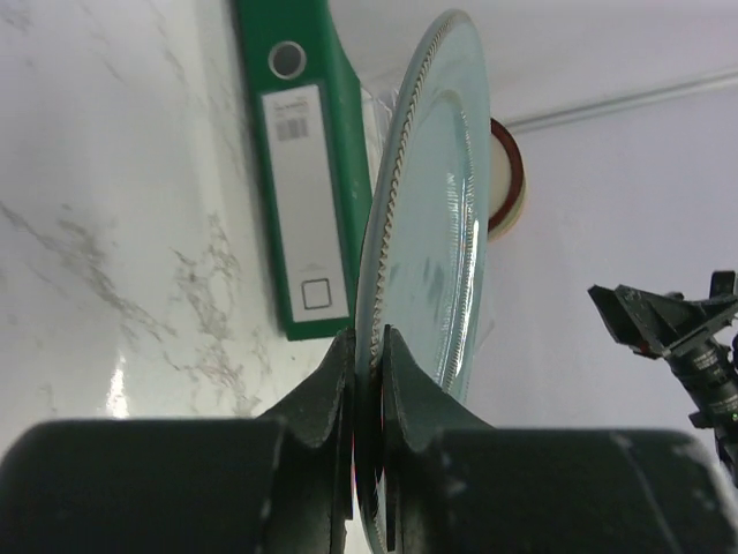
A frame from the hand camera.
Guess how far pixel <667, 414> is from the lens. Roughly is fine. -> Around 89 centimetres.
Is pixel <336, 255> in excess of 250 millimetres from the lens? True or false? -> True.
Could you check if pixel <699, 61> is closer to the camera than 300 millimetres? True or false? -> False.
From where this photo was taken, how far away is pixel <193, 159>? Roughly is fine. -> Roughly 31 centimetres.
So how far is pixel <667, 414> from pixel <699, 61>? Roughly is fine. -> About 65 centimetres apart.
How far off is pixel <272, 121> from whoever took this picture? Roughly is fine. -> The camera is 37 centimetres from pixel <272, 121>.
